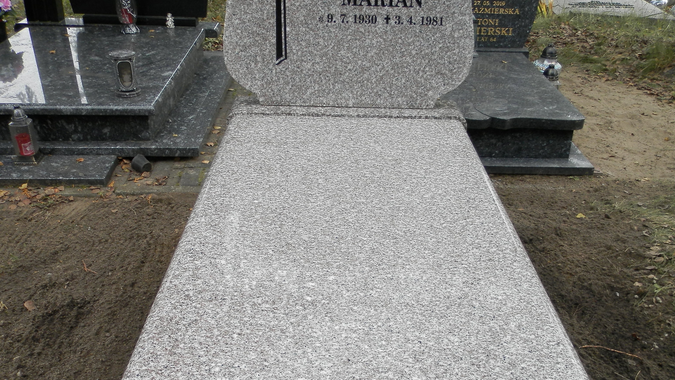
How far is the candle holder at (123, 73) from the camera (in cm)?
345.8
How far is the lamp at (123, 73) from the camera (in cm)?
345.8
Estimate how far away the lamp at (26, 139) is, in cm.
294.6
